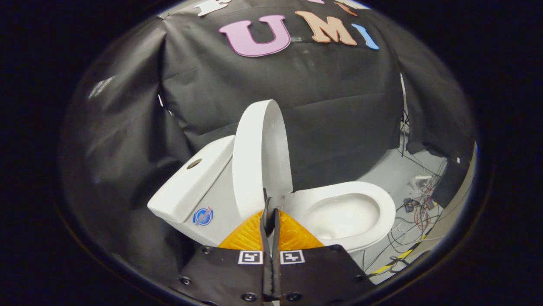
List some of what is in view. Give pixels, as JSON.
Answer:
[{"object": "toilet", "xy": [339, 213]}]

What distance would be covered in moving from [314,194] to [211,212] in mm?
355

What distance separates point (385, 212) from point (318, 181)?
56.0cm

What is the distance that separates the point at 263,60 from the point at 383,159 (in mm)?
1253

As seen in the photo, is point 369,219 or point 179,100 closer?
point 369,219

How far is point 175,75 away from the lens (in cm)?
45.1

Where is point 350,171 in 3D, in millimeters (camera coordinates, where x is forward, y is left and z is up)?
(847, -535, -137)

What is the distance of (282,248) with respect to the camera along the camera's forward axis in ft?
0.236

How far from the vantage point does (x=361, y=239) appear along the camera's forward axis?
0.262m

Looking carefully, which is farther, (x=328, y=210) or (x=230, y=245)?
(x=328, y=210)

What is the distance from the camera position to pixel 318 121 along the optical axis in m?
0.663

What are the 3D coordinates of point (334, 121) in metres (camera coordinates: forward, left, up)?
(0.670, -0.326, 0.190)

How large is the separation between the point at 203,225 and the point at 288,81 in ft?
2.157

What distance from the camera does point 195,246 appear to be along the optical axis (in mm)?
347

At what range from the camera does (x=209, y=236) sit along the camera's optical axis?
0.696 ft

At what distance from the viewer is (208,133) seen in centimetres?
60.7

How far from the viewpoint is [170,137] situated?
442 mm

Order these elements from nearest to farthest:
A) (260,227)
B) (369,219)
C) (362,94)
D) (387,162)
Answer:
(260,227), (369,219), (362,94), (387,162)
